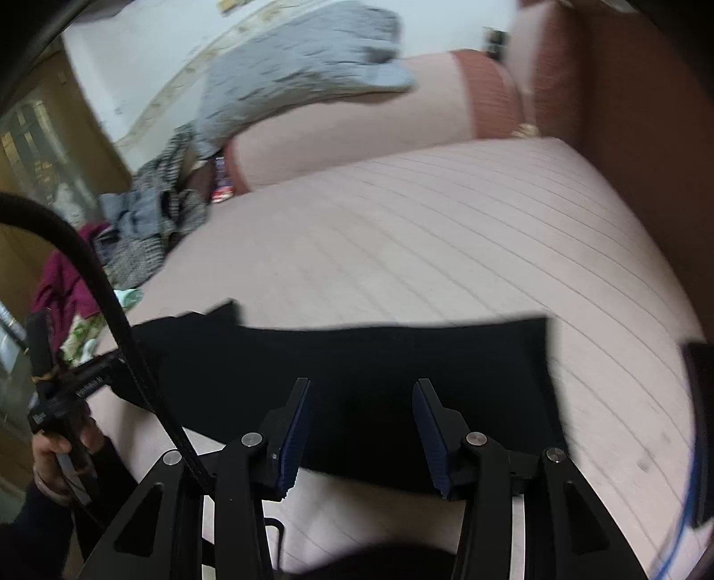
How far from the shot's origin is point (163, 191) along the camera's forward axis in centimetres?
55.3

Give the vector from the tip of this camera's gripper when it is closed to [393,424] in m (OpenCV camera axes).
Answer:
(0.021, 0.034, 0.038)

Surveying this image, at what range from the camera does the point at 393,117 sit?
0.458 m

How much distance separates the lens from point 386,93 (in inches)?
16.82

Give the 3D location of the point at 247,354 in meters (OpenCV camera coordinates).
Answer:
(-0.105, 0.036, 0.243)

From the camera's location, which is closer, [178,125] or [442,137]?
[442,137]

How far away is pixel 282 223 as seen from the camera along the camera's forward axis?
43.7 centimetres

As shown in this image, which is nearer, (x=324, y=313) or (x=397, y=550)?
(x=397, y=550)

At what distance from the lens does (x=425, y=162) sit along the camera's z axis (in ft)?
1.364

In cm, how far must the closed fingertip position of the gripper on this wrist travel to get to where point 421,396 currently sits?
3.4

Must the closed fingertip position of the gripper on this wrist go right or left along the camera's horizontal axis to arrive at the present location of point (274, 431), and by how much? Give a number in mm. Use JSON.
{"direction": "left", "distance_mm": 29}

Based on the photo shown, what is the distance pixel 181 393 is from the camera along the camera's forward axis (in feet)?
0.798

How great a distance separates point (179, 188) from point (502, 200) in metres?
0.844

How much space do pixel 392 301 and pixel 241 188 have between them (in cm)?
69.9

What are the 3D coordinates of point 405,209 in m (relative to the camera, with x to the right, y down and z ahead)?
(0.061, -0.139, 0.333)

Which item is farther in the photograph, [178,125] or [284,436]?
[178,125]

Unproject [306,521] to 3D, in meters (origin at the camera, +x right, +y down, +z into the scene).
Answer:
(-0.036, 0.143, 0.149)

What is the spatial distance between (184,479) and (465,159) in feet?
1.673

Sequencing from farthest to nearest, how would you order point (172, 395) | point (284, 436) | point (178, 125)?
point (178, 125)
point (172, 395)
point (284, 436)

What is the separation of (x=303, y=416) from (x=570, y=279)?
0.237 metres

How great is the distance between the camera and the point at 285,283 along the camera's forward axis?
12.75 inches

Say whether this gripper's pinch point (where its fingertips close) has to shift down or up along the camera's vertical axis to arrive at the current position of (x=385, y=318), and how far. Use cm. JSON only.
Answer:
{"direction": "up", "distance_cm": 3.5}

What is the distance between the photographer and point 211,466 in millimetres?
66

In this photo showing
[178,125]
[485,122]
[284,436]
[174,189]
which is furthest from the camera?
[178,125]

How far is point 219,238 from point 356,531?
1.872ft

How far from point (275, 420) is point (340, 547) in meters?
0.122

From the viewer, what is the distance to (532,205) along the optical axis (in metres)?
0.263
